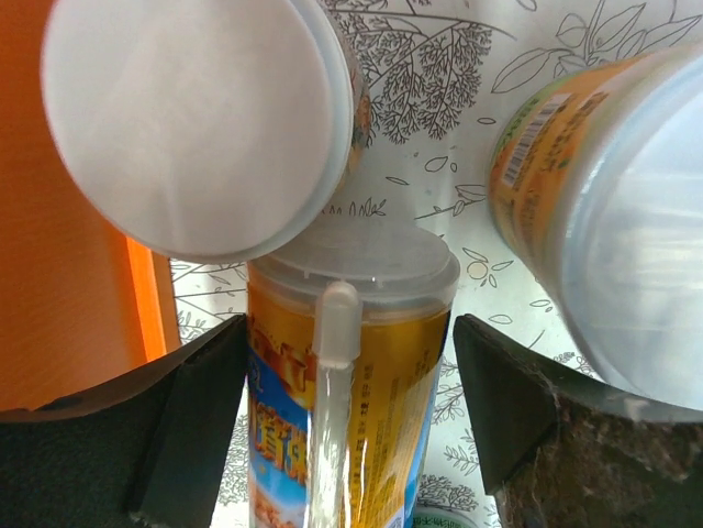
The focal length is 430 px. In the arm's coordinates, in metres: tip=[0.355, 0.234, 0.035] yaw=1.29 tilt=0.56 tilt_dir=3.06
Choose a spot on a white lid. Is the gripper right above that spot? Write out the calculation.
White lid: pixel (201, 114)
Where the gripper would land: (353, 322)
Gap right in the picture ≈ -0.024 m
Gap up in the picture ≈ 0.067 m
Picture right, in the arm's axes = (cos(yaw), sin(yaw)) = (cos(1.29), sin(1.29)) = (0.277, 0.961)
Picture up, in the arm's axes = (-sin(yaw), cos(yaw)) = (-0.961, 0.277)
Move = gap right × picture right + gap up × picture up = -0.024 × (0.277, 0.961) + 0.067 × (-0.961, 0.277) = (-0.071, -0.005) m
New position = tip + move = (0.355, 0.234) + (-0.071, -0.005) = (0.284, 0.229) m
Distance to move = √((-0.071)² + (-0.005)²) = 0.071 m
Lined up (within 0.02 m)? 0.071 ≥ 0.02, so no
